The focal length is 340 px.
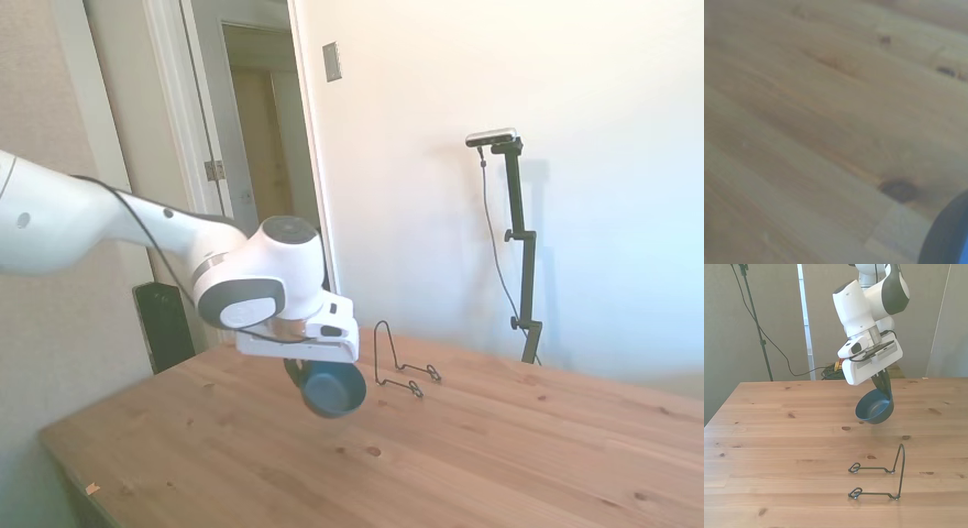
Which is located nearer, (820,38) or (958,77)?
(958,77)

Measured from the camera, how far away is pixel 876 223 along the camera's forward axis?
0.26 m

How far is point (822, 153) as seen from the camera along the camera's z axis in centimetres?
30.0

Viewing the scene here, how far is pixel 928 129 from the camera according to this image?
0.29 metres

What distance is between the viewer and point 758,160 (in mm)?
309

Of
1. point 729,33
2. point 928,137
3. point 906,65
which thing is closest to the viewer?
point 928,137

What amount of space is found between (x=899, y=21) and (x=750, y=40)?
0.556 feet

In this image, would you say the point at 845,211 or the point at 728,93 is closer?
the point at 845,211

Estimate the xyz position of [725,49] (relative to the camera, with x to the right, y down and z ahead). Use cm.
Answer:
(-12.6, -9.5, 39.5)

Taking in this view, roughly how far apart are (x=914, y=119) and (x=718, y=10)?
11.50 inches

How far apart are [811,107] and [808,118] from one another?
0.51 inches

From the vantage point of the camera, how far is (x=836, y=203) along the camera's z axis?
0.895ft

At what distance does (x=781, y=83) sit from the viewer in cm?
35.3

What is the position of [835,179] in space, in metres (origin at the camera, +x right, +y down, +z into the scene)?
(0.000, 0.040, 0.284)

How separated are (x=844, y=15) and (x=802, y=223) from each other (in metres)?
0.24

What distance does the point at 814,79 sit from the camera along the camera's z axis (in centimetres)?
34.8

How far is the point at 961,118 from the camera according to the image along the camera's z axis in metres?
0.29

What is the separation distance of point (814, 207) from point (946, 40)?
0.686ft

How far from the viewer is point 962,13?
352 mm

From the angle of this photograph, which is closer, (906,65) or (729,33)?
(906,65)

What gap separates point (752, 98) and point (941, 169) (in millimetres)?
199

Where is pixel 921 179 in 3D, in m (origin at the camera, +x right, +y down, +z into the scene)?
(0.068, 0.038, 0.269)

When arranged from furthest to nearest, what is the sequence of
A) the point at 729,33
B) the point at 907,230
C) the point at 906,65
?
1. the point at 729,33
2. the point at 906,65
3. the point at 907,230
